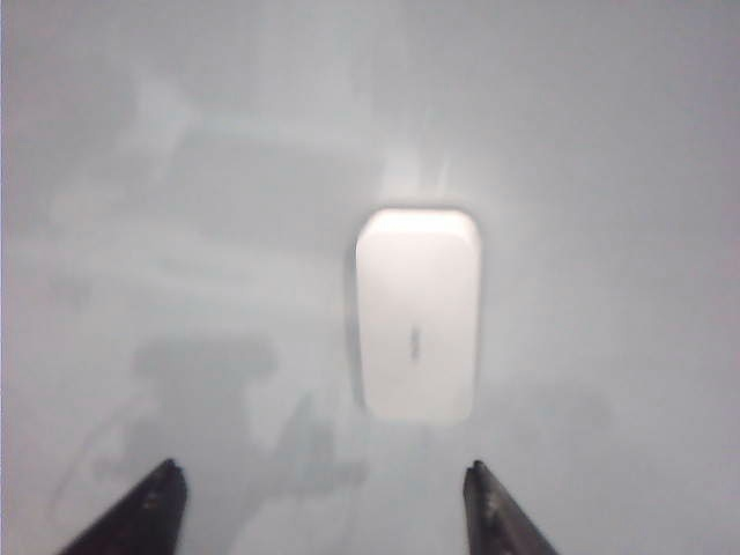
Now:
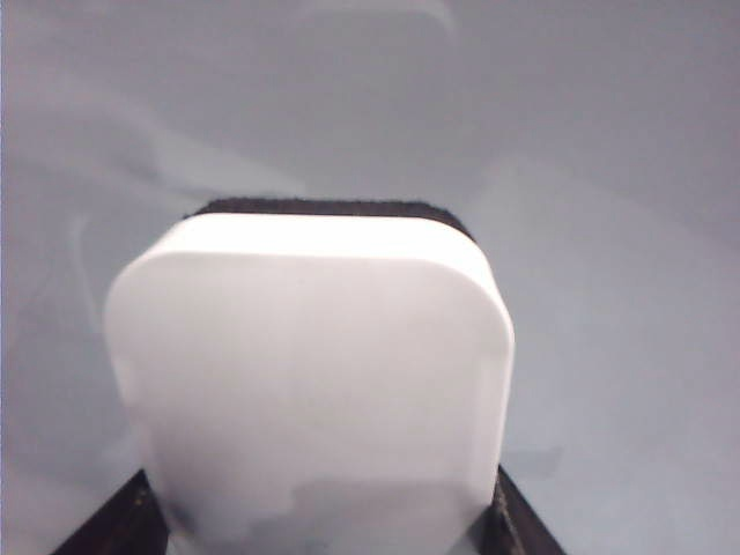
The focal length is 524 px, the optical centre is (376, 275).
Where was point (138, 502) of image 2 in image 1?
on the gripper
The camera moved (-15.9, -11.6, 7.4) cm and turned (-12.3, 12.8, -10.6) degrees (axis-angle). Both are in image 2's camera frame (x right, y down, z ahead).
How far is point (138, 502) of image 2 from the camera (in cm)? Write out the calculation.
Match in image 1: it moves with the camera, so can't triangulate
Depth: about 8.4 cm
